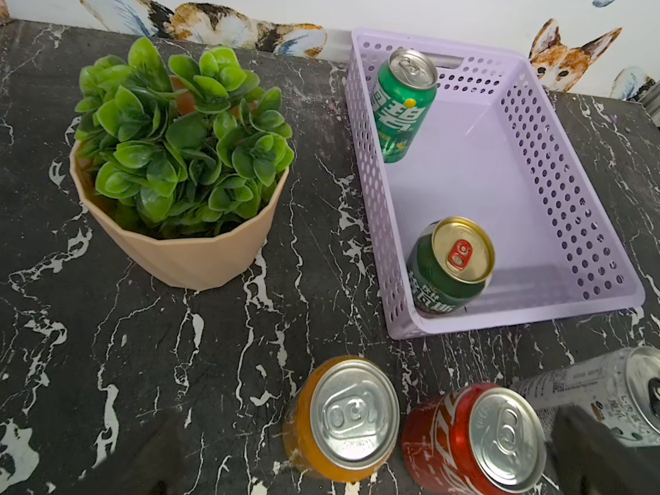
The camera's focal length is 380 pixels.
The surface at (x=335, y=463) — depth? I need it in inches. Use a full sentence.
Looking through the camera, the surface at (x=335, y=463) is about 8.7 inches away.

What distance is the surface at (x=478, y=440) from the camera at? I need it in inches. Use a full sentence.
The distance between the lens and the surface at (x=478, y=440) is 9.5 inches.

Tell me which of the surface at (x=371, y=275) and the surface at (x=618, y=135) is more distant from the lens. Use a full sentence.
Seen from the camera, of the surface at (x=371, y=275) and the surface at (x=618, y=135) the further one is the surface at (x=618, y=135).

Depth reading at the surface at (x=443, y=198)? I need it in inches. Use a full sentence.
Measured from the camera, the surface at (x=443, y=198) is 17.9 inches away.

